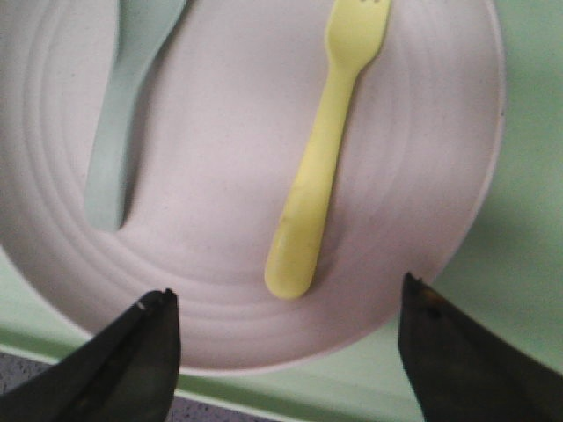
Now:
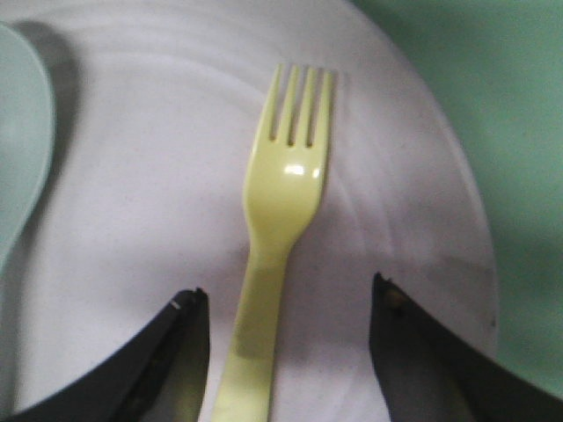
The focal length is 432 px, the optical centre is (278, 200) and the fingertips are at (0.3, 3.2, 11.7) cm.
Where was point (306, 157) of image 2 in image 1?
[371, 9]
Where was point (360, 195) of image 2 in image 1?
[410, 44]
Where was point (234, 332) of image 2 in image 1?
[312, 132]
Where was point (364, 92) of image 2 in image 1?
out of view
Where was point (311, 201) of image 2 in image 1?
[375, 44]
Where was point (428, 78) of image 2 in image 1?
out of view
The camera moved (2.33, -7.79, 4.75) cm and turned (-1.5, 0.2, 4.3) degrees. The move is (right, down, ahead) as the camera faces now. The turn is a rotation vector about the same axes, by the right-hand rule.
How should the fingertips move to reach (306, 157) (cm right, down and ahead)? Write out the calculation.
Same point in image 1: (371, 9)
Lens distortion: small
Corrected for the turn = (371, 9) rotated by (1.5, -0.2, -4.3) degrees = (355, -11)
Shift in y = -11 - 157 = -168 px
Pixels from centre = -11 - 200 = -211 px
Depth = (focal length · move down - pixels from centre · move ahead) / shift = (432 · (-7.79) - (-211) · 4.75) / (-168) = (-3365.28 - (-1002.25)) / (-168) = -2363.03 / (-168) = 14.1 cm
Right of the camera = (x - centre x) · depth / focal length = (306 - 278) · 14.1 / 432 = 0.9 cm
Down from the camera = (y - centre y) · depth / focal length = (157 - 200) · 14.1 / 432 = -1.4 cm
From the fingertips = (right, down, depth) - fingertips = (0.9, -1.4, 14.1) - (0.3, 3.2, 11.7) = (0.6, -4.6, 2.4) cm
Between the fingers? no
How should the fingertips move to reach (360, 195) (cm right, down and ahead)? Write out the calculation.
Same point in image 1: (410, 44)
Lens distortion: small
Corrected for the turn = (410, 44) rotated by (1.5, -0.2, -4.3) degrees = (397, 22)
Shift in y = 22 - 195 = -173 px
Pixels from centre = 22 - 200 = -178 px
Depth = (focal length · move down - pixels from centre · move ahead) / shift = (432 · (-7.79) - (-178) · 4.75) / (-173) = (-3365.28 - (-845.5)) / (-173) = -2519.78 / (-173) = 14.6 cm
Right of the camera = (x - centre x) · depth / focal length = (360 - 278) · 14.6 / 432 = 2.8 cm
Down from the camera = (y - centre y) · depth / focal length = (195 - 200) · 14.6 / 432 = -0.2 cm
From the fingertips = (right, down, depth) - fingertips = (2.8, -0.2, 14.6) - (0.3, 3.2, 11.7) = (2.5, -3.4, 2.9) cm
Between the fingers? no
